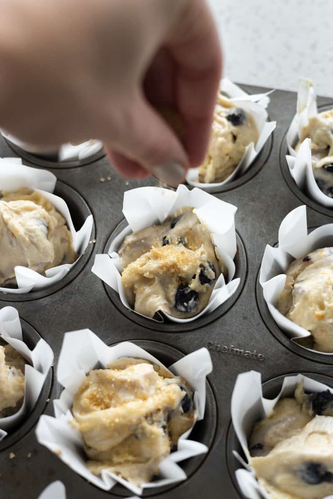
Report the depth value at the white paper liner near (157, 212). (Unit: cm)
Roughly 44.4 centimetres

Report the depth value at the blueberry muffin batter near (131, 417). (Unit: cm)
Roughly 37.0 centimetres

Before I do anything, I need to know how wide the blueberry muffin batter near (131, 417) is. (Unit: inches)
Roughly 2.2 inches

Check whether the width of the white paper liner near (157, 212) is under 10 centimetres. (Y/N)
Y

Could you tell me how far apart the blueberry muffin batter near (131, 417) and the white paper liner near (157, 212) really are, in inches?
Roughly 4.8 inches

